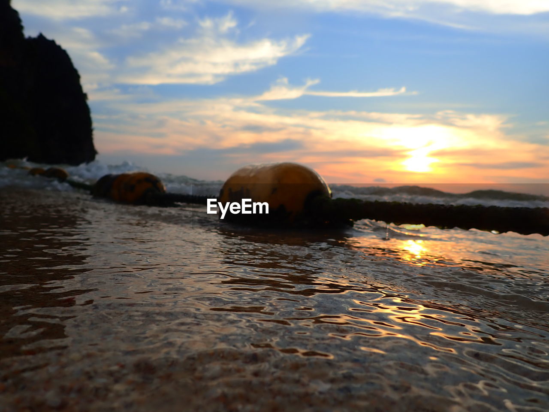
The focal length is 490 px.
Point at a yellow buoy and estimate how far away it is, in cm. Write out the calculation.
Pixel: (274, 191)
Opposite edges: (219, 193), (329, 190)
Span in pixels = √((329 - 219)² + (193 - 190)²) = 110 px
True span ≈ 25.0 cm
Depth = focal length × true span / span in pixels = 490 × 25.0 / 110 = 111.4 cm
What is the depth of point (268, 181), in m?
1.104
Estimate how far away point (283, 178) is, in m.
1.101
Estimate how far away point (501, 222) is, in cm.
81.7
